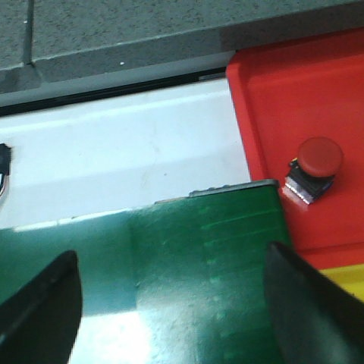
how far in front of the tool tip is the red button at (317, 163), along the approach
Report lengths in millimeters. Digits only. 207
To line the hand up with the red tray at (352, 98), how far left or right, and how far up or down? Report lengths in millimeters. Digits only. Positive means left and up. -203, +1
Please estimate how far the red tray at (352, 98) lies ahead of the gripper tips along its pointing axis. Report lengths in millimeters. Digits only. 331
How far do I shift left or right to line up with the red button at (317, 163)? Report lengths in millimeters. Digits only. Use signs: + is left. -124
